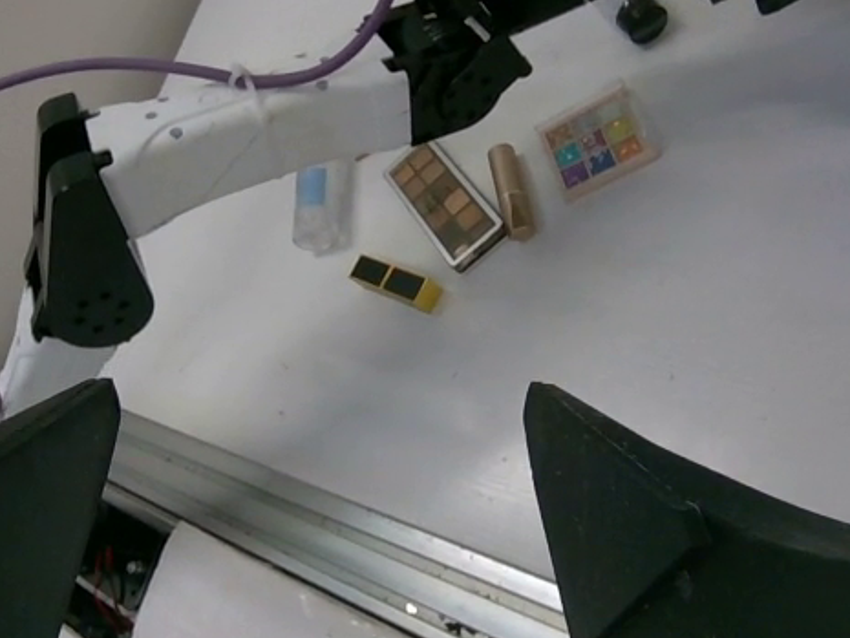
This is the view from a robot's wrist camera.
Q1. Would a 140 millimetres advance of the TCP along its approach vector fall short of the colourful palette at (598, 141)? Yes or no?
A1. Yes.

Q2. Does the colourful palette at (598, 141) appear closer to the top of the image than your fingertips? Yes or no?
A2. Yes.

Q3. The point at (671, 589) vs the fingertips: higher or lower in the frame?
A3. Lower.

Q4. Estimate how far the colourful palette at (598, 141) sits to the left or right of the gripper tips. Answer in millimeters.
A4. Right: 186 millimetres.

